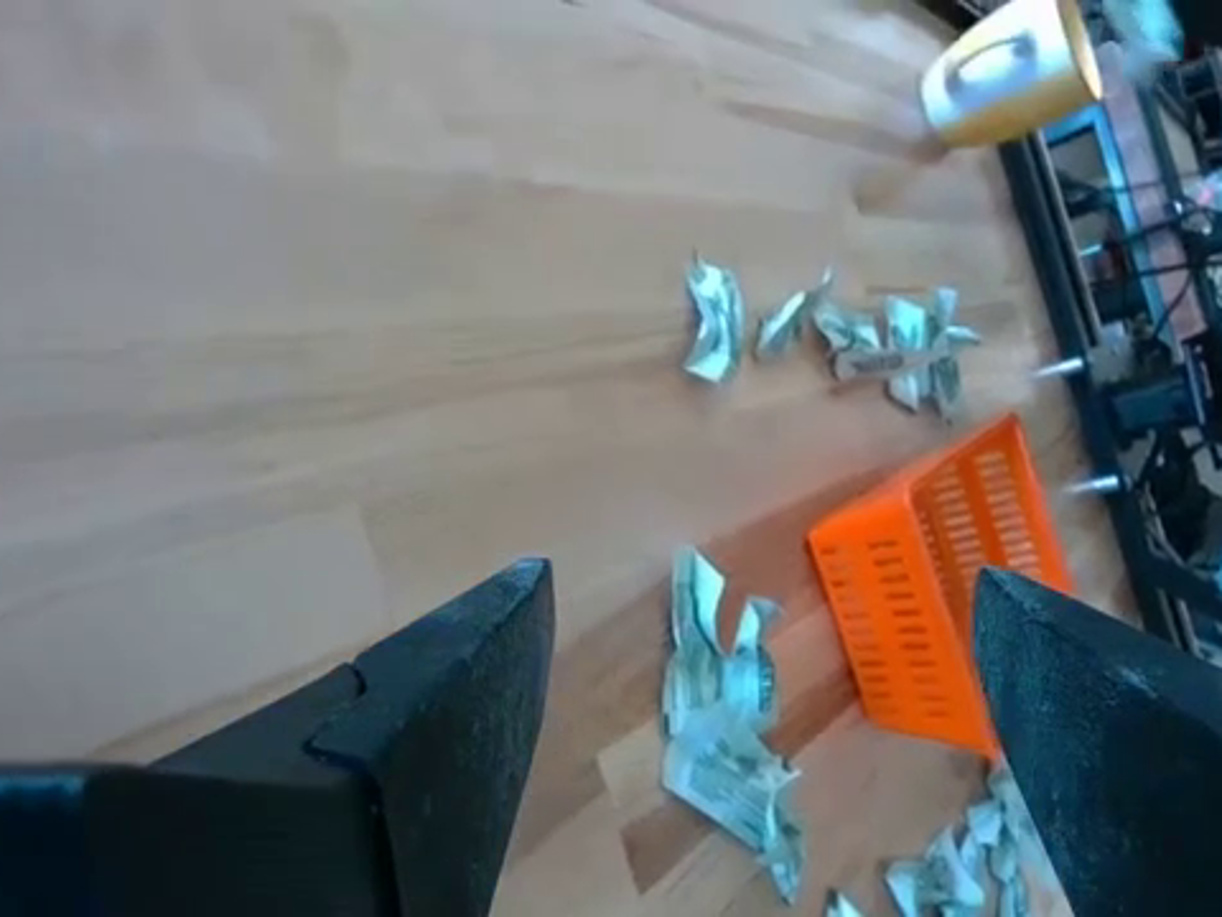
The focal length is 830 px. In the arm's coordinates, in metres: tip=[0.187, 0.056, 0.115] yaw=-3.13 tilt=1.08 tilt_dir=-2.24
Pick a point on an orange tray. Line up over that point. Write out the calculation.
Orange tray: pixel (953, 520)
Where the gripper would land: (312, 696)
Gap right in the picture ≈ 0.316 m
Gap up in the picture ≈ 0.122 m
Picture right, in the arm's axes = (cos(yaw), sin(yaw)) = (cos(-3.13), sin(-3.13)) = (-1.000, -0.012)
Picture up, in the arm's axes = (-sin(yaw), cos(yaw)) = (0.012, -1.000)
Move = gap right × picture right + gap up × picture up = 0.316 × (-1.000, -0.012) + 0.122 × (0.012, -1.000) = (-0.315, -0.126) m
Target = tip + move = (0.187, 0.056) + (-0.315, -0.126) = (-0.128, -0.070) m
Length of the move = √((-0.315)² + (-0.126)²) = 0.339 m
Lined up before moving (within 0.02 m)? 0.339 ≥ 0.02, so no
